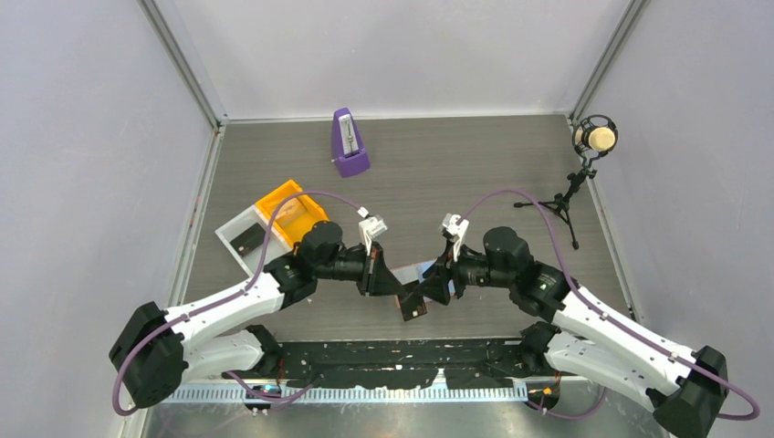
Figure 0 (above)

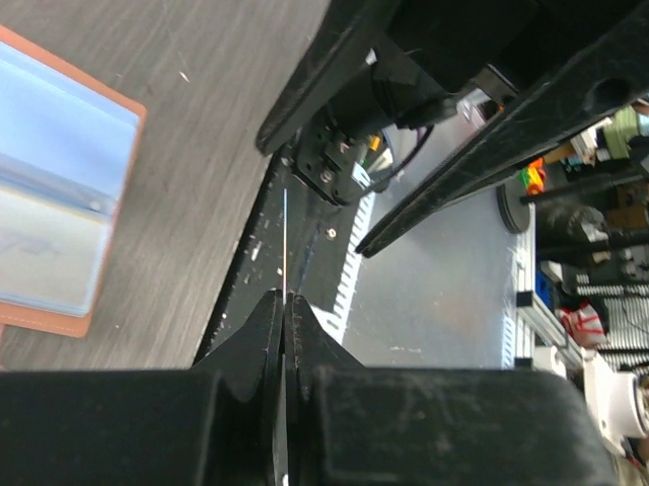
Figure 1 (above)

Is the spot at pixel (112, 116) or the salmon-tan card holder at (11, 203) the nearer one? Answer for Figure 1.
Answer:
the salmon-tan card holder at (11, 203)
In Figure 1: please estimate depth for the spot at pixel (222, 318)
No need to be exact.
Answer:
about 31 cm
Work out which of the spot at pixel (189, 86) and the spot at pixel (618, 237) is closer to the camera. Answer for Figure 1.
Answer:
the spot at pixel (189, 86)
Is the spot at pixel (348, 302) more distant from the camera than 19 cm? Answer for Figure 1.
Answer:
yep
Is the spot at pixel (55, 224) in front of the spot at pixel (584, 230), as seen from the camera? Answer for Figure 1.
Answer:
yep
